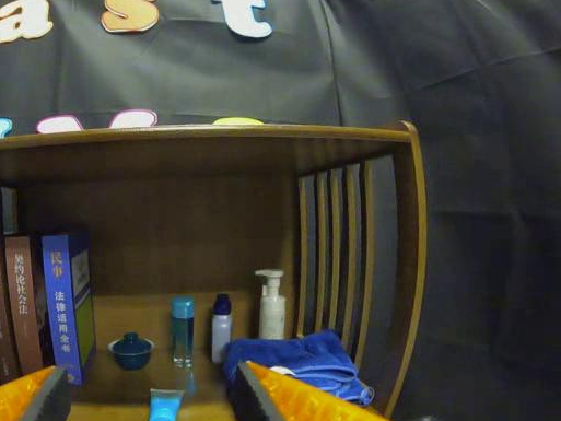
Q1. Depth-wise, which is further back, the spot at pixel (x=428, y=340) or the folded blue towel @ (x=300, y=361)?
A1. the spot at pixel (x=428, y=340)

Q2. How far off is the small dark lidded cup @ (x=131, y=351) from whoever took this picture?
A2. 48.8 centimetres

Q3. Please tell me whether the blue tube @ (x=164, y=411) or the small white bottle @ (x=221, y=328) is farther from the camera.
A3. the small white bottle

